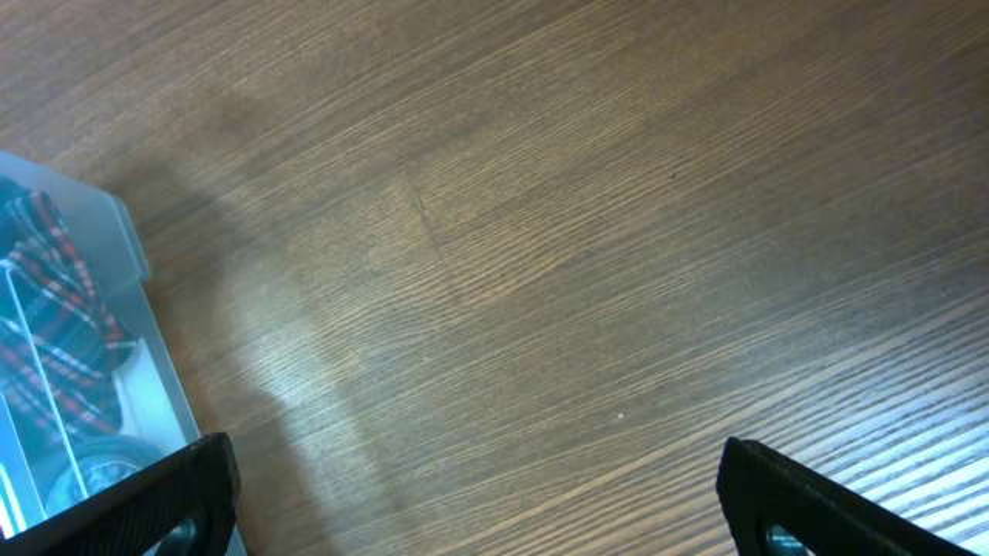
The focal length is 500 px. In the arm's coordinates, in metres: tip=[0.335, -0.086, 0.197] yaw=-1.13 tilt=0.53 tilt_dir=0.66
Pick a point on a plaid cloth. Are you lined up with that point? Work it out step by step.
Plaid cloth: pixel (84, 345)
Where the gripper would land: (533, 364)
Offset right in the image ~ -0.249 m
Offset up in the image ~ 0.010 m
Image right, in the arm's axes = (cos(yaw), sin(yaw)) = (cos(-1.13), sin(-1.13)) = (0.427, -0.904)
Image up, in the arm's axes = (-sin(yaw), cos(yaw)) = (0.904, 0.427)
Move = offset right * image right + offset up * image up = -0.249 * (0.427, -0.904) + 0.010 * (0.904, 0.427) = (-0.097, 0.229) m
Target = tip + move = (0.335, -0.086) + (-0.097, 0.229) = (0.238, 0.143) m
Length of the move = sqrt((-0.097)**2 + 0.229**2) = 0.249 m
Lined up (within 0.02 m)? 0.249 >= 0.02, so no
